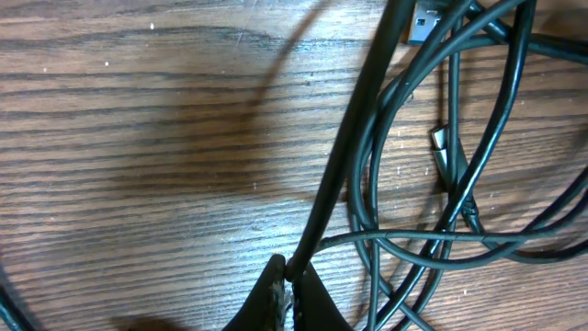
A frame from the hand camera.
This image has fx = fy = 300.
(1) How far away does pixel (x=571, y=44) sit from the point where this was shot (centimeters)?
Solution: 11.4cm
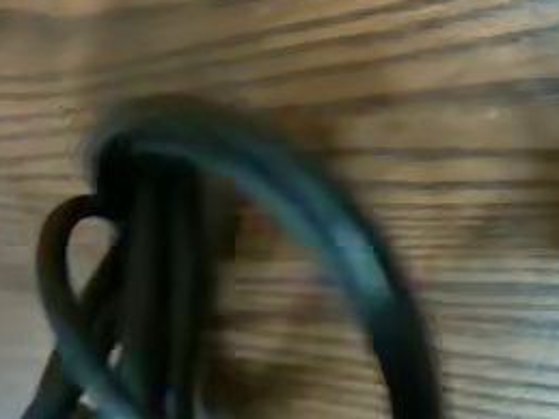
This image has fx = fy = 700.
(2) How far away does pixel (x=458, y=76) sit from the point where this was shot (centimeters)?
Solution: 11.1cm
